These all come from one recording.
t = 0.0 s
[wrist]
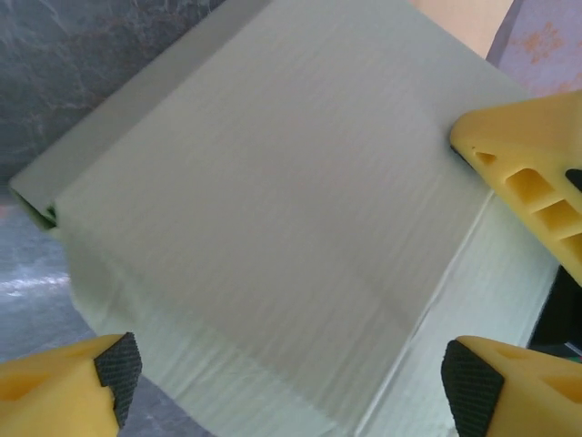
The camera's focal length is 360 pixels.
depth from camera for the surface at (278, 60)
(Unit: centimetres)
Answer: 11.9 cm
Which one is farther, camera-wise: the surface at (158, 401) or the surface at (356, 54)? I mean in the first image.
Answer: the surface at (158, 401)
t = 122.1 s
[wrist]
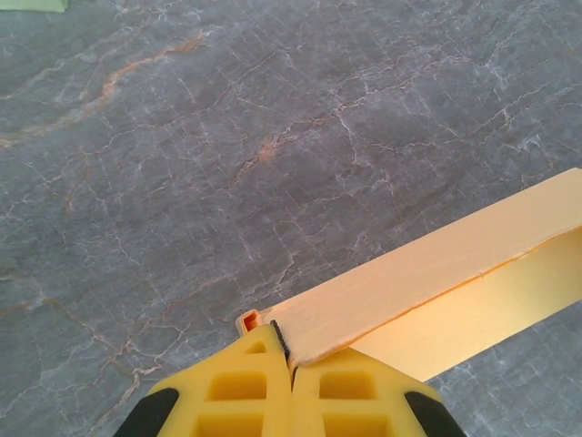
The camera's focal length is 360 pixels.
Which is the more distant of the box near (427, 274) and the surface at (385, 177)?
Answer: the surface at (385, 177)
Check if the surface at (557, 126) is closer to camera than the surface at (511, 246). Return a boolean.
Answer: false
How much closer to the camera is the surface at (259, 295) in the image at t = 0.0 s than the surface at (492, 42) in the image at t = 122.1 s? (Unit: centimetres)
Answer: 21.0 cm
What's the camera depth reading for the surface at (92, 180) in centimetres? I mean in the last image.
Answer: 21.6 cm
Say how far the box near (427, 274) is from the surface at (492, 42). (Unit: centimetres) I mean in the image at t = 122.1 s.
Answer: 30.3 cm
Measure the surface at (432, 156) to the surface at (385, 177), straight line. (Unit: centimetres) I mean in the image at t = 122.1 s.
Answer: 4.3 cm
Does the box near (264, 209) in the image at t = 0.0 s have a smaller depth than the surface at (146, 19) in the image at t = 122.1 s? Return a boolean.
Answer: true
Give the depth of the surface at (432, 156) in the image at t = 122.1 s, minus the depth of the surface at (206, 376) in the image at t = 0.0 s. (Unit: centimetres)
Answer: 15.6 cm
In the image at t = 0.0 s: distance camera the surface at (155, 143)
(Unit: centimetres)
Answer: 10.2 cm
